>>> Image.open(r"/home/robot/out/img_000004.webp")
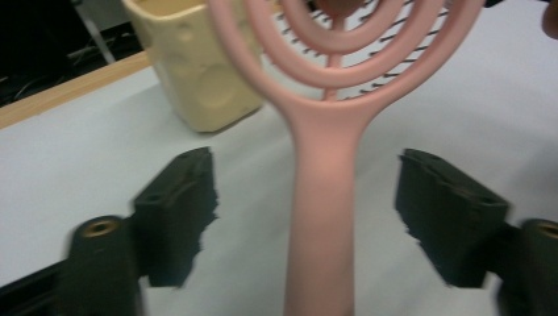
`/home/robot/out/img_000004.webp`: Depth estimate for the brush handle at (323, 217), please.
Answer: approx. 0.09 meters
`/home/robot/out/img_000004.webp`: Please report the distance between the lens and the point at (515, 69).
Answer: approx. 0.30 meters
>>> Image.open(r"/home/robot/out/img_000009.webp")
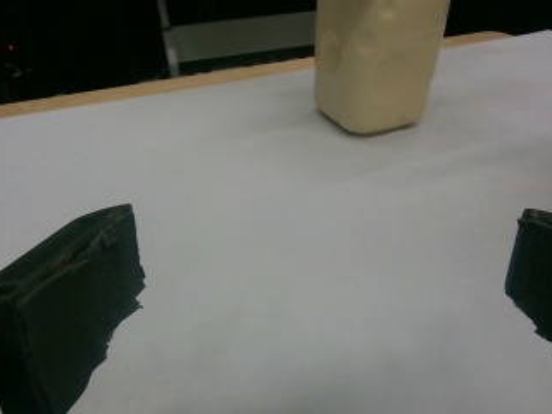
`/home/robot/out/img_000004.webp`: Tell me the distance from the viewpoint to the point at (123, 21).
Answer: approx. 1.42 meters
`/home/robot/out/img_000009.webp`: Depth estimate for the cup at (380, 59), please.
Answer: approx. 0.27 meters
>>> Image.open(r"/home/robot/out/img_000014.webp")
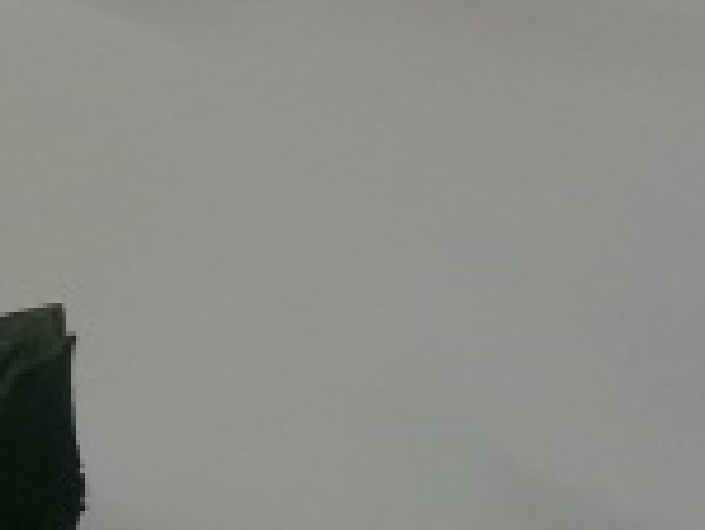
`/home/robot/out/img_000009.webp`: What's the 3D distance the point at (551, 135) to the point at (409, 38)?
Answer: approx. 0.16 meters
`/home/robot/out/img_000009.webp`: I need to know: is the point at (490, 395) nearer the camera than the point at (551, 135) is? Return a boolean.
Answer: true
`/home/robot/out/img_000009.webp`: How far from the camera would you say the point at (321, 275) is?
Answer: approx. 0.20 meters
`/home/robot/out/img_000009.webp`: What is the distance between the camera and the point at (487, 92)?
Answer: approx. 0.39 meters
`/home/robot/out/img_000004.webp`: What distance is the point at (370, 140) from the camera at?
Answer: approx. 0.25 meters
